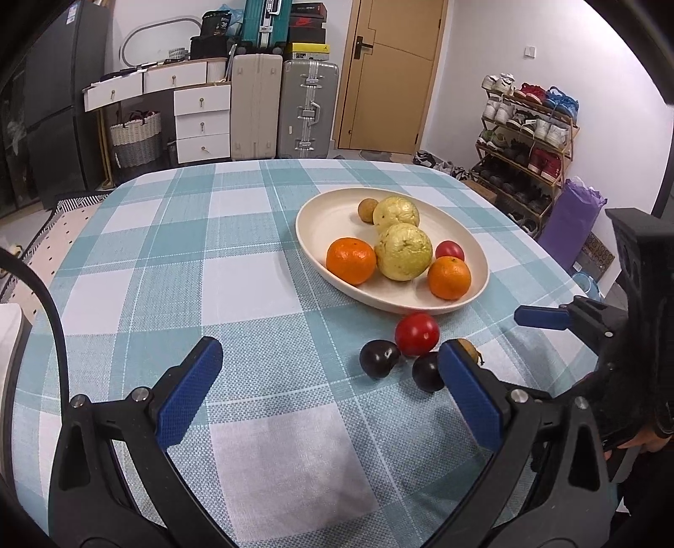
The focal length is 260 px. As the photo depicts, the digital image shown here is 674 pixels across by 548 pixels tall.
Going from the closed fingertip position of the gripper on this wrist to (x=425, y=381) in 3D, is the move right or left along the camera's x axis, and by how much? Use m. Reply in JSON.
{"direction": "right", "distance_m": 0.065}

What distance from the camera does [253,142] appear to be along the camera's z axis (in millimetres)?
1666

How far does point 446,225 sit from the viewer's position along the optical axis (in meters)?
0.323

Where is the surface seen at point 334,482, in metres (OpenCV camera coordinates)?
(0.002, 0.123, 0.108)

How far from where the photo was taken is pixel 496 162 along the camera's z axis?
170.7 cm

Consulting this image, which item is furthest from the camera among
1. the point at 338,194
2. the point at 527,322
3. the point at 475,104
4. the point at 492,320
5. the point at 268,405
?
the point at 475,104

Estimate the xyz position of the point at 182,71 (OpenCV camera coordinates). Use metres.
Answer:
(-0.980, -1.277, 1.145)

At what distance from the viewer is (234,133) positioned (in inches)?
62.09

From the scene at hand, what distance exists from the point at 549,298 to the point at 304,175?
437 millimetres

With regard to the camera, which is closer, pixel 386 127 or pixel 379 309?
pixel 379 309

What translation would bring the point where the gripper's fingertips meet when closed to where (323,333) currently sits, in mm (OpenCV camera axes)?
(-4, 18, 60)

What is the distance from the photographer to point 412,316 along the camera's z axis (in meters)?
0.180

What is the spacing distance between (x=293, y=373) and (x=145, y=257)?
0.625 feet

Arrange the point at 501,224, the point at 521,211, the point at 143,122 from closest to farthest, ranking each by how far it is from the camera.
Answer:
1. the point at 501,224
2. the point at 143,122
3. the point at 521,211

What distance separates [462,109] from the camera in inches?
78.47

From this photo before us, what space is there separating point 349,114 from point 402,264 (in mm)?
2395

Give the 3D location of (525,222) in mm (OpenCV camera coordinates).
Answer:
(1441, -307, 1488)

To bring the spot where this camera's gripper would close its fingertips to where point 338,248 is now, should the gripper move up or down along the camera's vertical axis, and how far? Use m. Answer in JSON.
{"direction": "up", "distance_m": 0.047}

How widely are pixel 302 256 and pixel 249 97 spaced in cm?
171.1

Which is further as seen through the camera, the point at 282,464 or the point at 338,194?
the point at 338,194

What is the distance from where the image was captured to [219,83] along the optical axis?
1.304 m

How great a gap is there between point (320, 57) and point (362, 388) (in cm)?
206.8

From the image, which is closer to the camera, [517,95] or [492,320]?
[492,320]

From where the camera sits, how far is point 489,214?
17.49 inches

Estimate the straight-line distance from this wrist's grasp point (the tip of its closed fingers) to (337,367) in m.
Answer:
0.055

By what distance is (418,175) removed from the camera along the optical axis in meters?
0.524

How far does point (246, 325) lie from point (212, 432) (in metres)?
0.085
